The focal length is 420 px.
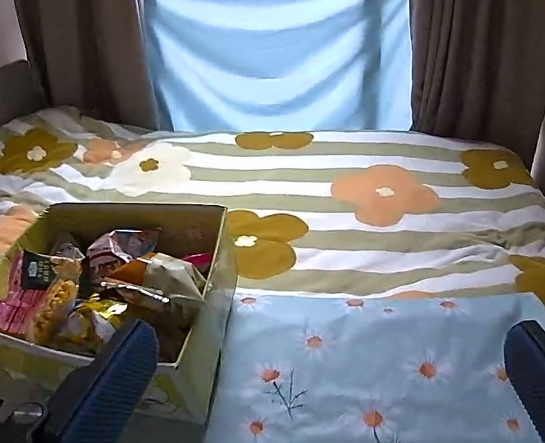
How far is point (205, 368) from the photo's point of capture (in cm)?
41.5

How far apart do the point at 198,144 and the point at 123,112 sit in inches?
21.06

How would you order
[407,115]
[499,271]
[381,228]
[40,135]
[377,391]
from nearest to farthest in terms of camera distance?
[377,391]
[499,271]
[381,228]
[40,135]
[407,115]

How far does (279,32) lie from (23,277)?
1.374 metres

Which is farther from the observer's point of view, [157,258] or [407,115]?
[407,115]

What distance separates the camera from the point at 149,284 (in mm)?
414

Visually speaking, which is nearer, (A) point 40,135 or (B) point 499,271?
(B) point 499,271

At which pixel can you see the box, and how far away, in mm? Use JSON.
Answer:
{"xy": [198, 354], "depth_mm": 394}

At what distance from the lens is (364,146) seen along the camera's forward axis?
1303 mm

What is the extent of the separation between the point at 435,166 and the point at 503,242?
1.241ft

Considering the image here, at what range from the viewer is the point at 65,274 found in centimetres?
47.5

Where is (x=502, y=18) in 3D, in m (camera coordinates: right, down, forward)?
(0.801, -0.732, 1.193)

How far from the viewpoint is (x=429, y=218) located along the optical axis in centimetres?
99.0

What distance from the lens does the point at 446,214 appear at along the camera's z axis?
99.9cm

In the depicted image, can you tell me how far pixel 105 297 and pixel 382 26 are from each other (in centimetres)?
144.7

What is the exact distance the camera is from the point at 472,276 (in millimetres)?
760

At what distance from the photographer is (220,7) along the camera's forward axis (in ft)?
4.885

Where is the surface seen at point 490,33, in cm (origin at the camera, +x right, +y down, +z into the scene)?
(77.3, -68.7, 124.6)
